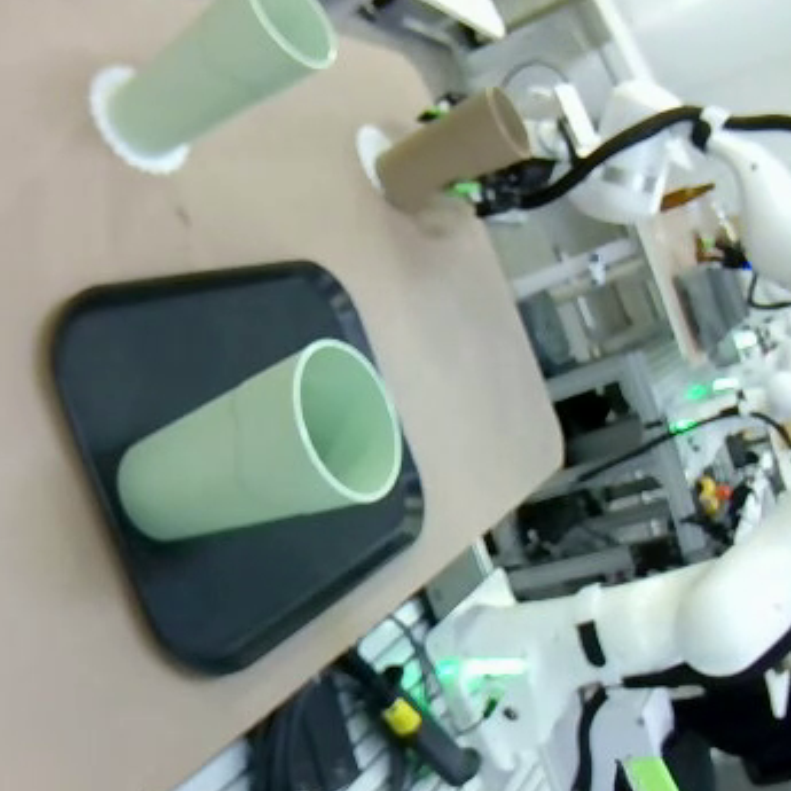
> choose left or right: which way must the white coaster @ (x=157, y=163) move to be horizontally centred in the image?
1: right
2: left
1: right
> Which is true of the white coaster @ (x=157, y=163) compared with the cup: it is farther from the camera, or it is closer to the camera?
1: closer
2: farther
2: farther
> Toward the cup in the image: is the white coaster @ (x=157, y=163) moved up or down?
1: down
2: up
1: down
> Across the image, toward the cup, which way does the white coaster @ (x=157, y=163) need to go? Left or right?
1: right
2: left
1: right
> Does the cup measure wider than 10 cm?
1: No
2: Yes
1: No
